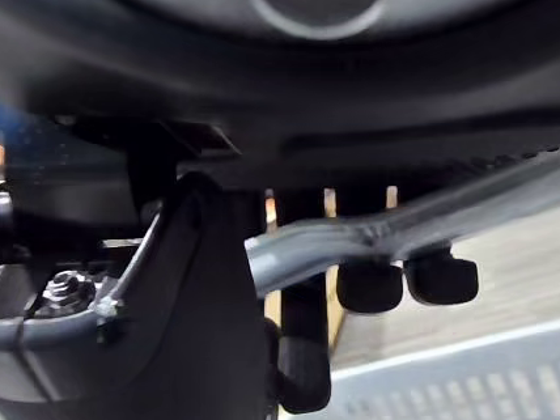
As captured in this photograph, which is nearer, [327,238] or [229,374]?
[229,374]

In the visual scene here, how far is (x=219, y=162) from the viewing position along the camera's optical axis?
0.08m

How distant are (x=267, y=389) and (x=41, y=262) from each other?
0.191 ft

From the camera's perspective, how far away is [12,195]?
0.203 ft

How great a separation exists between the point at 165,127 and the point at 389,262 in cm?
7.2

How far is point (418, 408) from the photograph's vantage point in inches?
10.22

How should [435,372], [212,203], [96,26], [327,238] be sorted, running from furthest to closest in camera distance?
[435,372] > [327,238] > [212,203] > [96,26]

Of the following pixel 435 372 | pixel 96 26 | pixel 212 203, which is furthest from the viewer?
pixel 435 372

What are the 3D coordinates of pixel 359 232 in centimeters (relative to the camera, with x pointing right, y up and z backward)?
(2.1, -0.6, -10.6)

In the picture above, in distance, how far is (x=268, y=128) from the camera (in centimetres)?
5.6

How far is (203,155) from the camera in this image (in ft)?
0.25

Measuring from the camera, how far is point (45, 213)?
0.06 meters

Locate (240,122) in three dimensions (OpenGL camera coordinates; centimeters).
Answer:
(-0.5, 1.2, -5.5)

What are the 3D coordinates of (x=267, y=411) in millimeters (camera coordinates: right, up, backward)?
(-3, -49, -94)

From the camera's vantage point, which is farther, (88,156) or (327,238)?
(327,238)

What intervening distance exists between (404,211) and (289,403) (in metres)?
0.07

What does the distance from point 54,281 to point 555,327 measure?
10.67 inches

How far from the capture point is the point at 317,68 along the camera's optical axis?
0.05 meters

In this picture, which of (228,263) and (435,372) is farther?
(435,372)

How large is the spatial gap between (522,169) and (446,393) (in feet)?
0.70

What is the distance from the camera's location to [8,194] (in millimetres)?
62

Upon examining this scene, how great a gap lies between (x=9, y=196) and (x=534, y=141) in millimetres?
82

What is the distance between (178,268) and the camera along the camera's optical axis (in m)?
0.06
